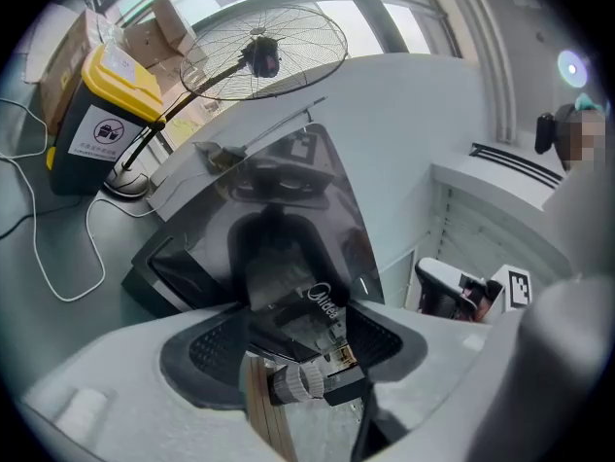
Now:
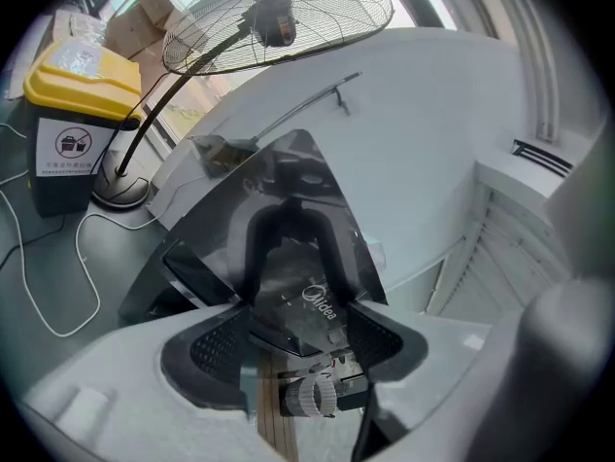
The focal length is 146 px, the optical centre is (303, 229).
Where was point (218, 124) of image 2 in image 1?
[214, 133]
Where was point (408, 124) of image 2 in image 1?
[366, 134]
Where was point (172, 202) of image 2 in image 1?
[172, 195]
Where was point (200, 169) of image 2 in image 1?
[202, 167]
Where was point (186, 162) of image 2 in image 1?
[189, 162]
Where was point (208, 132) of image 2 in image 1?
[206, 140]
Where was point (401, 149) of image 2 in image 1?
[360, 155]
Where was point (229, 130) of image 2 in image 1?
[223, 139]
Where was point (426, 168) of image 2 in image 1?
[383, 170]
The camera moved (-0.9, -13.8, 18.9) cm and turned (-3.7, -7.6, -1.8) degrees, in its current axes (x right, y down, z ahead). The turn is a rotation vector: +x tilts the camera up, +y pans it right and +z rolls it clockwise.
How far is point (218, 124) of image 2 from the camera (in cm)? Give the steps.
In image 1: (214, 133)
Lens distortion: too large to triangulate
Estimated depth ~ 58.5 cm
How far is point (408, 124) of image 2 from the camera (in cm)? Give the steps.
In image 1: (366, 134)
Lens distortion: too large to triangulate
Estimated depth ~ 68.3 cm
